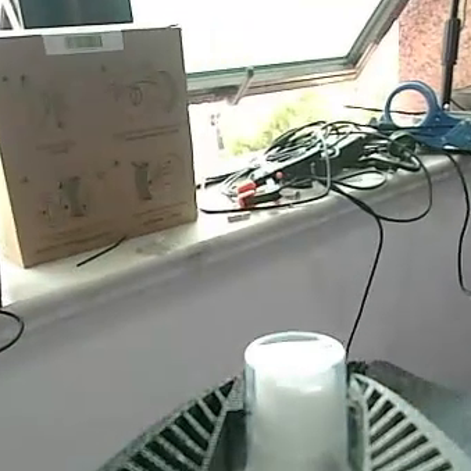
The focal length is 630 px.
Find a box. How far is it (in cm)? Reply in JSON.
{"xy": [84, 129], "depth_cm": 53.4}
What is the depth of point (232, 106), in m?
1.225
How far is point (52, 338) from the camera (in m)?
0.523
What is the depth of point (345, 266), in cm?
76.5
